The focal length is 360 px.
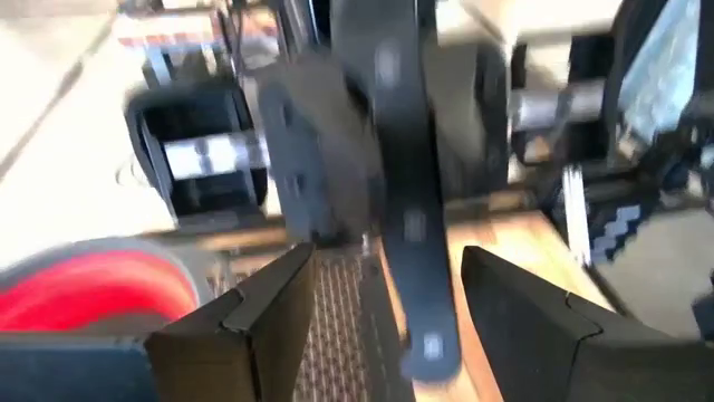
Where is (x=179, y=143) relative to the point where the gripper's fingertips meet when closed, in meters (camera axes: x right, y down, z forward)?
(-0.087, -0.045, 0.044)

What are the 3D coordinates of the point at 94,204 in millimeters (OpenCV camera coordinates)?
(-1324, 6, 1787)

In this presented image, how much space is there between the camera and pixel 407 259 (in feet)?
0.327

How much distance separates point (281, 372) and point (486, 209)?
23.56 inches

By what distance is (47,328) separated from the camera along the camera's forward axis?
290 mm

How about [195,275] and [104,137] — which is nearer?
[195,275]

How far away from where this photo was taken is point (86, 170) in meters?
1.981

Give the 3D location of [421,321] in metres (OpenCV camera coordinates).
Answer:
(0.018, 0.034, 0.104)

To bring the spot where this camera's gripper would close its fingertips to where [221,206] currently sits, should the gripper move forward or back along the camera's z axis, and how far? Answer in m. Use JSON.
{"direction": "forward", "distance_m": 0.056}

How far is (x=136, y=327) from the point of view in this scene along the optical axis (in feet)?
1.031

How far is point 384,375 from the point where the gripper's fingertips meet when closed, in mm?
228

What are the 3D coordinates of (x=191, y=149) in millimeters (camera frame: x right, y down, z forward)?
(-71, -23, 151)

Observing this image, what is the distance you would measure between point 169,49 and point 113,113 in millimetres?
1482

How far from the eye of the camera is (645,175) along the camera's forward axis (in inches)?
25.90

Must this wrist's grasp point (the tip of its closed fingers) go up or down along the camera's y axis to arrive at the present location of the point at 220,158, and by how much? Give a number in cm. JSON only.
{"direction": "up", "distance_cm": 3.8}

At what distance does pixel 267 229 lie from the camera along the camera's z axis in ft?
1.934

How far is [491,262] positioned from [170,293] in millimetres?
290

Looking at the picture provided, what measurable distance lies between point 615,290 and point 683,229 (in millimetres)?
1307

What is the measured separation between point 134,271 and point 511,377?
1.033 ft

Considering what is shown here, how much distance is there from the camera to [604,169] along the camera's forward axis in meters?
0.675

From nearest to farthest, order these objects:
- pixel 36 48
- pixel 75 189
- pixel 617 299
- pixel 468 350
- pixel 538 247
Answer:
pixel 468 350 → pixel 617 299 → pixel 538 247 → pixel 75 189 → pixel 36 48

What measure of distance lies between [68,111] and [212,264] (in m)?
2.908

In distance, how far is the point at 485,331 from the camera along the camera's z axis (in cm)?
9.1

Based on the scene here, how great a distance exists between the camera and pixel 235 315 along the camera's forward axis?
6.5 centimetres

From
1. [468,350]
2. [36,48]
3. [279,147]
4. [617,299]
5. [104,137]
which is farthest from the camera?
[36,48]

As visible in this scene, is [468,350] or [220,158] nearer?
[220,158]

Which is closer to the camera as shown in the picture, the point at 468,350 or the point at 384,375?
the point at 384,375
